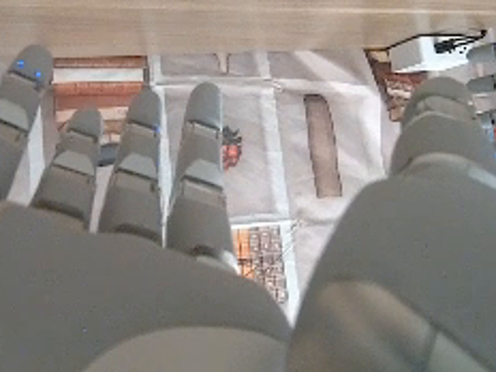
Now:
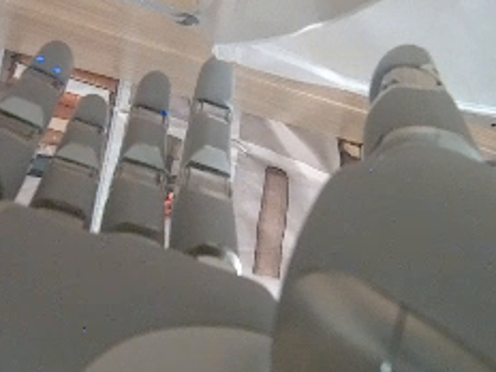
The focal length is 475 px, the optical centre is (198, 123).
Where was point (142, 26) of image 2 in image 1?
out of view
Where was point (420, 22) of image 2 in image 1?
out of view
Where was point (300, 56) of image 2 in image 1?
out of view
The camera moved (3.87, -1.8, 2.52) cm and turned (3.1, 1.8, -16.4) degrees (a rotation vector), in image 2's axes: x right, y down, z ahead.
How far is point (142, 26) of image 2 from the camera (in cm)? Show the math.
Same point in image 1: out of view, so can't triangulate
Depth by eye ≈ 44.8 cm
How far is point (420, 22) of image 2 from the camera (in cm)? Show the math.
Same point in image 1: out of view, so can't triangulate
Depth by eye ≈ 17.8 cm
